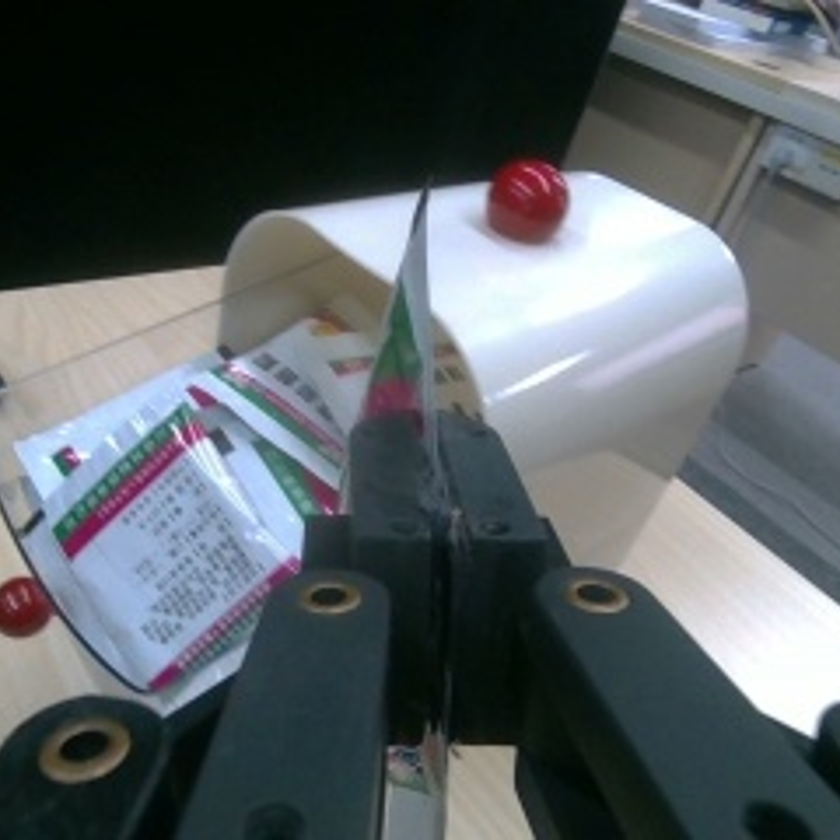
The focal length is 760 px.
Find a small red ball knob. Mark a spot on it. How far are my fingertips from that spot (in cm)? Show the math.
Where the fingertips would meet: pixel (404, 478), depth ≈ 11.2 cm
Small red ball knob: pixel (530, 187), depth ≈ 23.2 cm
Ahead = object depth - fingertip depth = 23.2 - 11.2 = 12.0 cm
Right of the fingertips ≈ 4.8 cm
Down from the fingertips ≈ -8.0 cm
Straight-line distance = √(ahead² + right² + down²) = √(12.0² + 4.8² + (-8.0)²) = 15.2 cm
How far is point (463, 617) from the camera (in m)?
0.080
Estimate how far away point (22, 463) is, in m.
0.248
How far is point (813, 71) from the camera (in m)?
1.547
